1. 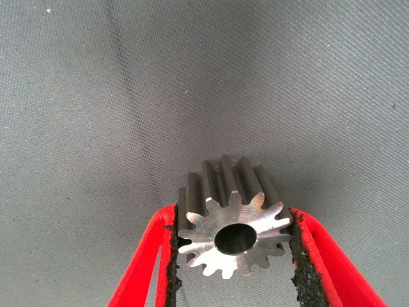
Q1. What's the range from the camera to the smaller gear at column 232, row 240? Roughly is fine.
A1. It's 0.09 meters away.

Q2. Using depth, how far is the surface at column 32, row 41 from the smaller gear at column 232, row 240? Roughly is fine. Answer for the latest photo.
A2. About 0.09 meters.

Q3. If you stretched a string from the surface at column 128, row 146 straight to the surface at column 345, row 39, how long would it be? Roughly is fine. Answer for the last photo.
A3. Estimated: 0.09 meters.

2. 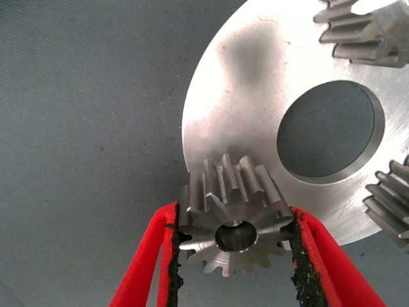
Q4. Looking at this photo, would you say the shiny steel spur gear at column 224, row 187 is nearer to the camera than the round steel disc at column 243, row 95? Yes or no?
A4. yes

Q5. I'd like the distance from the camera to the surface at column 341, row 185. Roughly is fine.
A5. It's roughly 0.13 meters from the lens.

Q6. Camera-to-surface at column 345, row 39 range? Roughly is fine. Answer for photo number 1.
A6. That's 0.08 meters.

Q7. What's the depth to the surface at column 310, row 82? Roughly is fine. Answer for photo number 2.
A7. 0.11 meters from the camera.

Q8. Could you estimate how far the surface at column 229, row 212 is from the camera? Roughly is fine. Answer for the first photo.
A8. I'd say 0.08 meters.

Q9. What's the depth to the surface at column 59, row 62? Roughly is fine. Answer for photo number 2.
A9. It's roughly 0.11 meters from the lens.

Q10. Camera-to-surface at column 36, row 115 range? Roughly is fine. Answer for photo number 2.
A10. Its depth is about 0.12 meters.

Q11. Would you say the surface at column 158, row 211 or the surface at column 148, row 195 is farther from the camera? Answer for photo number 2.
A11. The surface at column 148, row 195 sits farther back.

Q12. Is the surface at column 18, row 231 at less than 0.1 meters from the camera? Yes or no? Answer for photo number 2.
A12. no

